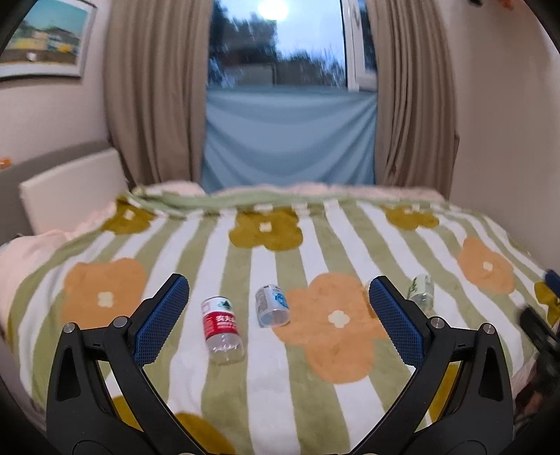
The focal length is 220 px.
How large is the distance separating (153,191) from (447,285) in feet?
3.386

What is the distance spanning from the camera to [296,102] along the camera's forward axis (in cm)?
110.2

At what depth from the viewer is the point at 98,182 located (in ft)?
2.373

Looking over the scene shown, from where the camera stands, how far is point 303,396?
0.799ft

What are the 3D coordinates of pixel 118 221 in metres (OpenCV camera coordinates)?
(-0.584, 0.018, 0.631)

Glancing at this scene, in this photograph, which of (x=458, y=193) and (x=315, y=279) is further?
(x=458, y=193)

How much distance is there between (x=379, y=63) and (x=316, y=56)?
375 mm

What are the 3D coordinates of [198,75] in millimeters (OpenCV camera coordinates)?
(-392, -686, 845)

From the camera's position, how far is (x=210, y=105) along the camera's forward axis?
1038mm

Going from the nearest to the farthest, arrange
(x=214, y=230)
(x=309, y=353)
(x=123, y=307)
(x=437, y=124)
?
1. (x=309, y=353)
2. (x=123, y=307)
3. (x=214, y=230)
4. (x=437, y=124)

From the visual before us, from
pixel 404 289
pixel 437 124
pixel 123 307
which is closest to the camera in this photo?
pixel 123 307

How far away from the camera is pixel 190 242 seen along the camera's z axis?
0.623 m

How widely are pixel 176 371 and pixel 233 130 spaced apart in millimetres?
1131

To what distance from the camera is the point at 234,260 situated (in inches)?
22.39

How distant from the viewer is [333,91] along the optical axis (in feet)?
3.586

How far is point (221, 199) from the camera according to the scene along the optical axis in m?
0.836

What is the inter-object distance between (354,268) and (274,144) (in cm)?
87.1

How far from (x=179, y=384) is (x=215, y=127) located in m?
1.158

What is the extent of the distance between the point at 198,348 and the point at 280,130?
1112 millimetres

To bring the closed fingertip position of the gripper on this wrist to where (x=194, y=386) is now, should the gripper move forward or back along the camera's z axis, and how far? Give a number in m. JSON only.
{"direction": "forward", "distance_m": 0.109}

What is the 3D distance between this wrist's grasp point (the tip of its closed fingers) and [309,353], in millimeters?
284

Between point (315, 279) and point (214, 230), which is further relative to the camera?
point (214, 230)

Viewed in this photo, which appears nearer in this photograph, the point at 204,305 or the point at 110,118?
the point at 204,305

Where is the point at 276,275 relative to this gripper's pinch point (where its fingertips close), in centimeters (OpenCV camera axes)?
(-0.6, 11.2, 39.5)

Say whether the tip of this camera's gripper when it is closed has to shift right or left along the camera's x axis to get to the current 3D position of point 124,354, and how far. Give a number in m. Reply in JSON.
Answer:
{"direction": "left", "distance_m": 0.051}

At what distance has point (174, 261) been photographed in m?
0.528

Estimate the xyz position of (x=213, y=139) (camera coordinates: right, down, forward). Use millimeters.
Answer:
(-365, -425, 1120)
